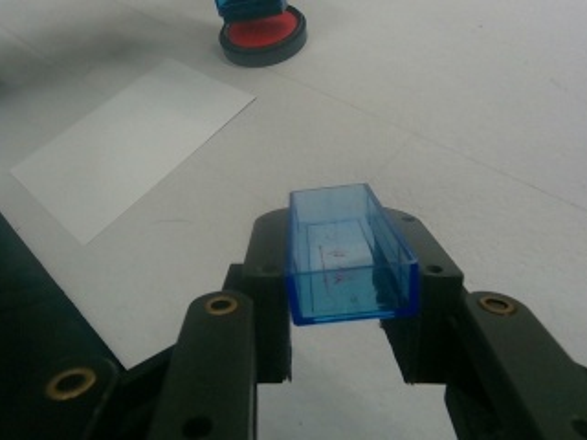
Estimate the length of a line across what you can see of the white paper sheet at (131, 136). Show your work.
Physical size ≈ 14.5 cm
Edges: (47, 208), (203, 75)
Size in pixels = √((203 − 47)² + (208 − 75)²) = 205 px
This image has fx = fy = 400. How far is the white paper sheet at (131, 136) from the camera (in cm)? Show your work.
Distance = focal length × physical size ÷ size in pixels = 400 × 14.5 ÷ 205 = 28.3 cm
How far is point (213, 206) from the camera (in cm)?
23.2
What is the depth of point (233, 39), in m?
0.305
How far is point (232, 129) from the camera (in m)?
0.266
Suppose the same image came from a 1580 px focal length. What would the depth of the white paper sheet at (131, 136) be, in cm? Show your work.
Distance = focal length × physical size ÷ size in pixels = 1580 × 14.5 ÷ 205 = 111.8 cm
